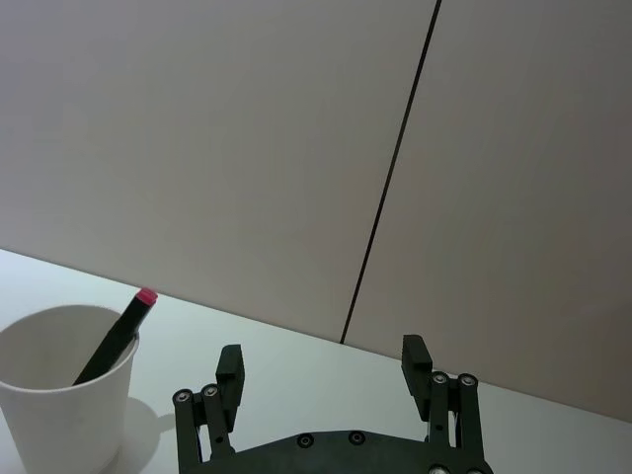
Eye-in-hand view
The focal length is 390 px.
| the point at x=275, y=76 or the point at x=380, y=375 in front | The point at x=275, y=76 |
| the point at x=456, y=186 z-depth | 372 mm |
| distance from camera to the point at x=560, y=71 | 315 mm |
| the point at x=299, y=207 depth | 418 mm |
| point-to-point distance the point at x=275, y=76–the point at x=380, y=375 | 339 mm |
